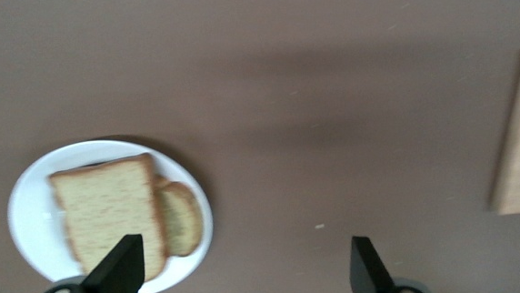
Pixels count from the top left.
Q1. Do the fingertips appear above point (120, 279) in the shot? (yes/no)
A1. yes

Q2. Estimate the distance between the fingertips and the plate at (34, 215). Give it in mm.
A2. 367 millimetres

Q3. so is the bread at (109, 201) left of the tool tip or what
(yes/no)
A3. yes

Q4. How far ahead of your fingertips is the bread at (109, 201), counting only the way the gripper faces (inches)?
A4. 8.0 inches

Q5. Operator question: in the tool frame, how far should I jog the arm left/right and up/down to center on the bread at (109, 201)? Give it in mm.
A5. left by 161 millimetres, down by 53 millimetres

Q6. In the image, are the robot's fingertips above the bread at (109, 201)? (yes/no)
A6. no

